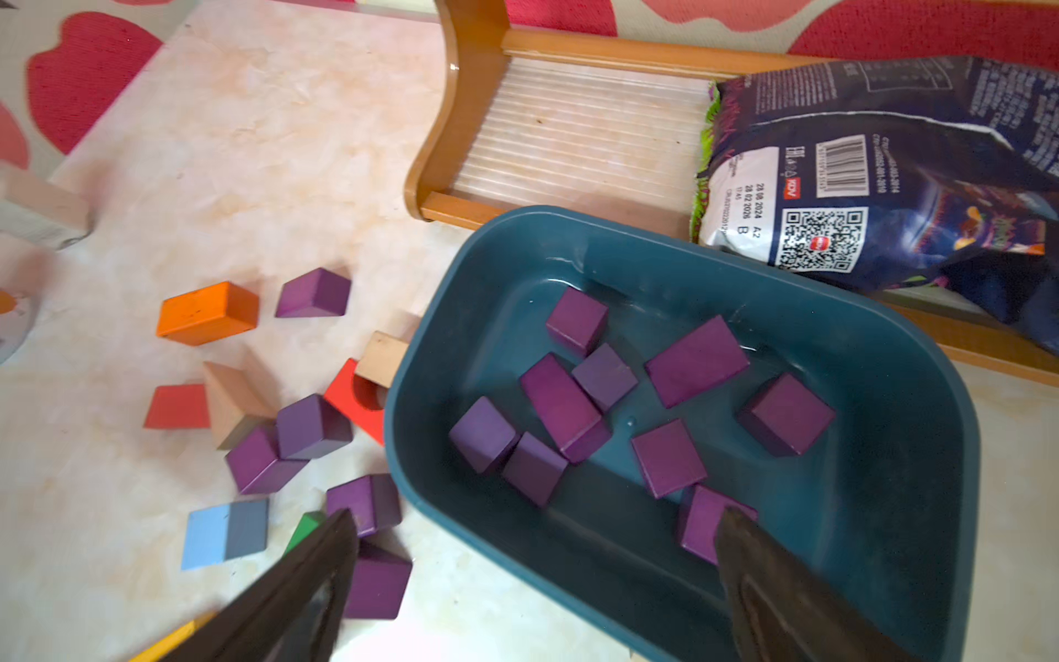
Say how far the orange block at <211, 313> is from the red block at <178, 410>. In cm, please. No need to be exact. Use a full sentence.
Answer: As the crow flies, the orange block at <211, 313> to the red block at <178, 410> is 7cm.
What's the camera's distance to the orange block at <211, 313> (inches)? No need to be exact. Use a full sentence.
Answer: The depth of the orange block at <211, 313> is 11in.
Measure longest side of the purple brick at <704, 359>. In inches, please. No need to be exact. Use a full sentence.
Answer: Lengthwise, the purple brick at <704, 359> comes in at around 2in.
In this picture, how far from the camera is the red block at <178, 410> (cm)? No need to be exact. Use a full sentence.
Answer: The camera is separated from the red block at <178, 410> by 27cm.
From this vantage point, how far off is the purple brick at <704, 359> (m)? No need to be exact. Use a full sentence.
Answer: The purple brick at <704, 359> appears at a camera distance of 0.21m.
